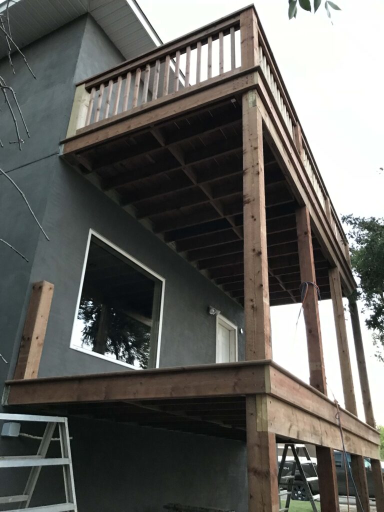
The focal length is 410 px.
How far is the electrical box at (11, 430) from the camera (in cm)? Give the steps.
Endpoints: (1, 429), (20, 429)
Actual size ≈ 16.9 cm
Apparent size = 20 - 1 = 19 px
Depth = focal length * actual size / apparent size = 410 * 16.9 / 19 = 364.7 cm
